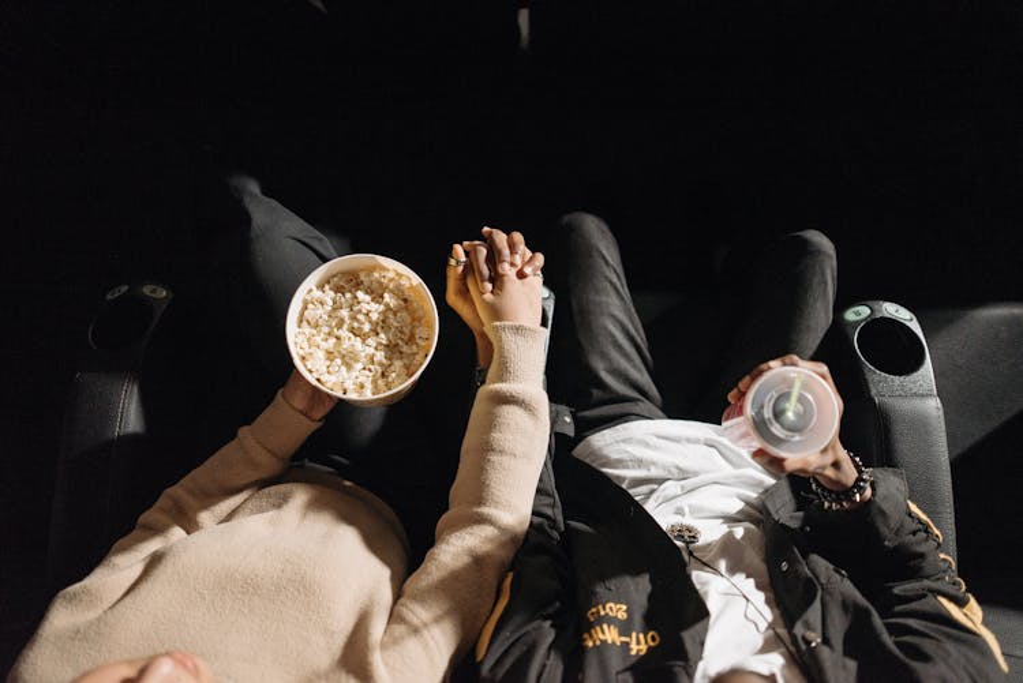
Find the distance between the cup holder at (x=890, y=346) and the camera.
approx. 996 millimetres
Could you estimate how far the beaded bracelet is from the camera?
approx. 762 millimetres
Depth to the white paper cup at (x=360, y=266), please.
approx. 821 millimetres
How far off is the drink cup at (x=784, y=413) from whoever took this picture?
approx. 664 millimetres
